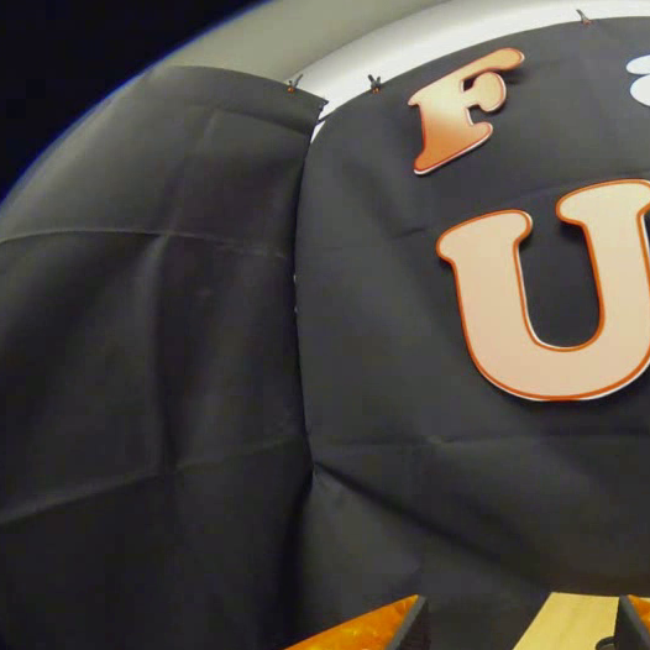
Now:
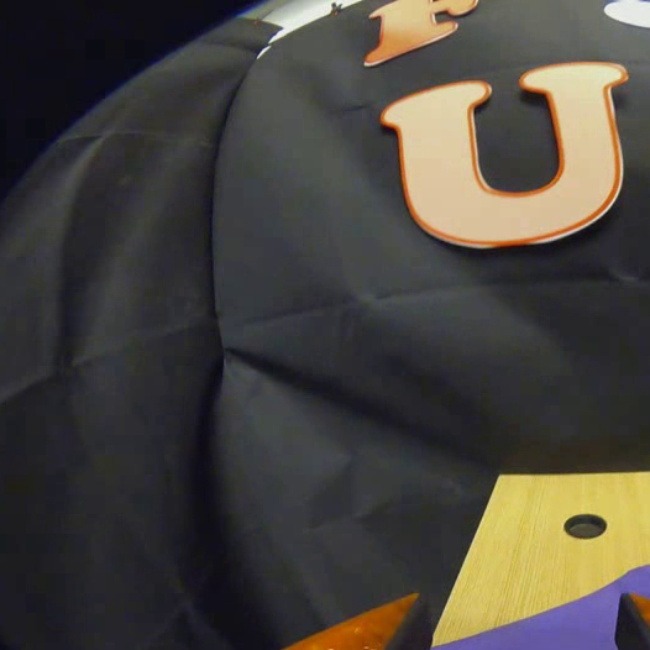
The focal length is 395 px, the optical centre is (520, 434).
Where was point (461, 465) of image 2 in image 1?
[518, 581]
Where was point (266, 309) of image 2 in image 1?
[350, 434]
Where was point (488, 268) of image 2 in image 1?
[544, 420]
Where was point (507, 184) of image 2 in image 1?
[555, 336]
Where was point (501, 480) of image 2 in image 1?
[552, 596]
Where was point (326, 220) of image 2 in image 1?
[400, 361]
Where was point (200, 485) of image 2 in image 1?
[284, 575]
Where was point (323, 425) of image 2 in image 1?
[399, 539]
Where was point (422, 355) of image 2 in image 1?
[486, 492]
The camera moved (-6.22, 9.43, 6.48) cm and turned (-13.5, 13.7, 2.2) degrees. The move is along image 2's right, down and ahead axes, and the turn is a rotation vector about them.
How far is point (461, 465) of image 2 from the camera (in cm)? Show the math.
Same point in image 1: (518, 581)
Lens distortion: too large to triangulate
Depth ≈ 65.5 cm
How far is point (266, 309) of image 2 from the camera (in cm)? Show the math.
Same point in image 1: (350, 434)
Lens distortion: too large to triangulate
Depth ≈ 51.4 cm
